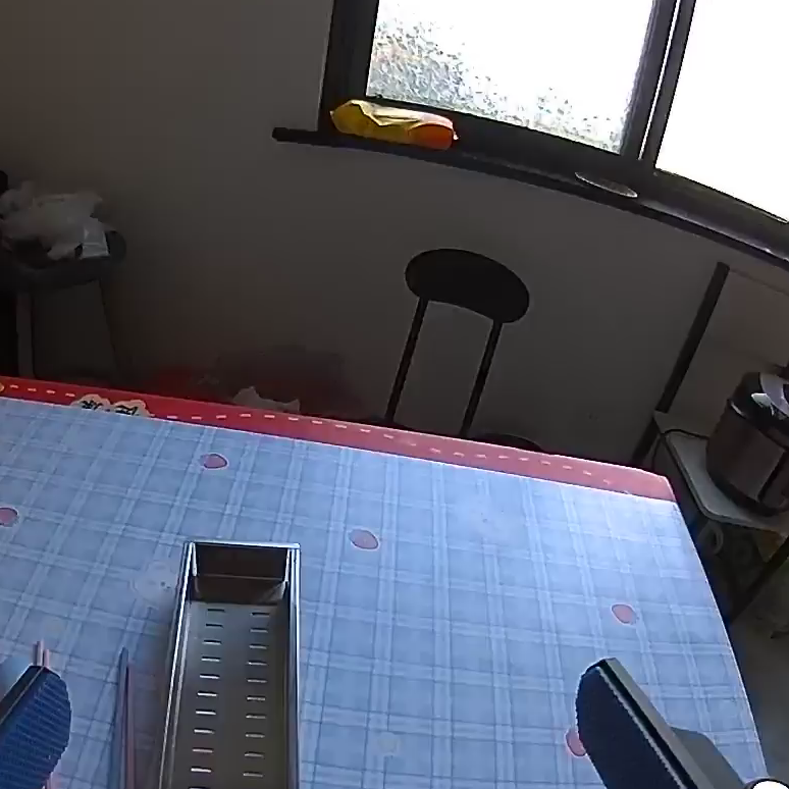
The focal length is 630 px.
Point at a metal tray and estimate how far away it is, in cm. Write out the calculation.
Position in the image: (228, 745)
Opposite edges: (164, 713), (297, 718)
Size in the image = sqrt((297 - 164)**2 + (718 - 713)**2) = 133 px
True size ~ 9.8 cm
Depth = focal length * true size / size in the image = 630 * 9.8 / 133 = 46.4 cm
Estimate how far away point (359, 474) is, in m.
0.666
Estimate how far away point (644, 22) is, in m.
0.957
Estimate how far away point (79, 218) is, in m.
1.070
